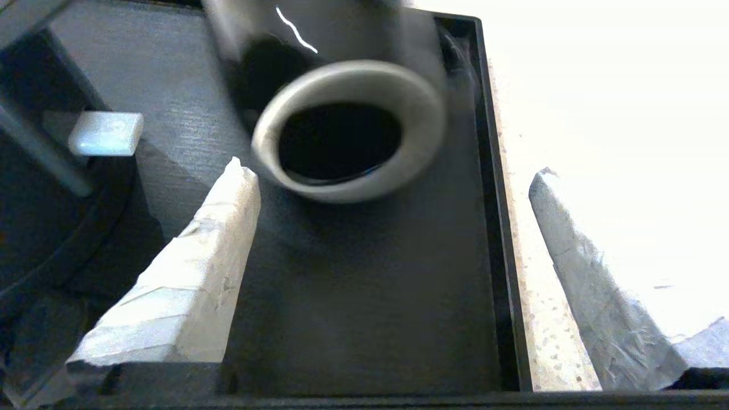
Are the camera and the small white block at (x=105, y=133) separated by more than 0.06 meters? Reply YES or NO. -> YES.
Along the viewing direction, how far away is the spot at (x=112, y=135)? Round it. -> 13 centimeters.
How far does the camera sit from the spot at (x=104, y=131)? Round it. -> 13 centimeters.
